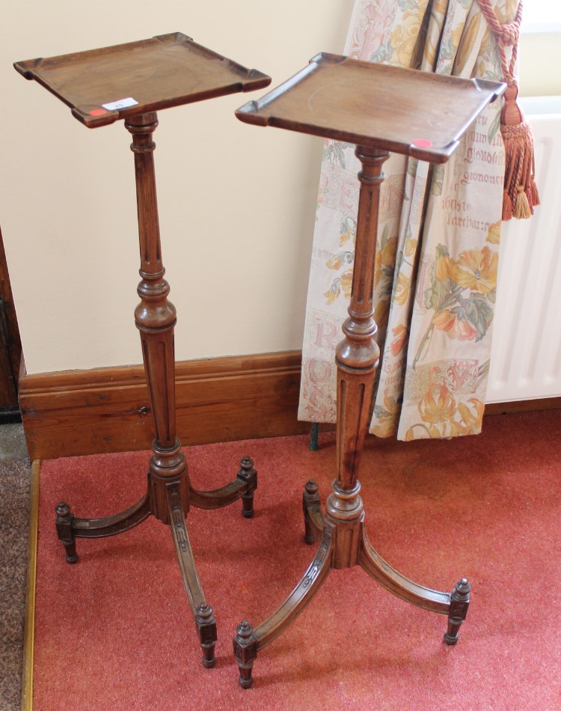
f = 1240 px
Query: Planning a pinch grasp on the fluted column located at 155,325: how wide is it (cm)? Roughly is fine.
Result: 6 centimetres wide.
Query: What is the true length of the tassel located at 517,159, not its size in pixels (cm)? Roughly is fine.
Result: It measures roughly 21 centimetres.
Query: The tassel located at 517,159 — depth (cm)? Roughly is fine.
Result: 190 centimetres, roughly.
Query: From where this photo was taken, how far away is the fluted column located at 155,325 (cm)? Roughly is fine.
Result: Somewhere near 180 centimetres.
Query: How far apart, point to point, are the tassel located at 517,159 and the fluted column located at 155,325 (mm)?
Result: Best guess: 609 millimetres.
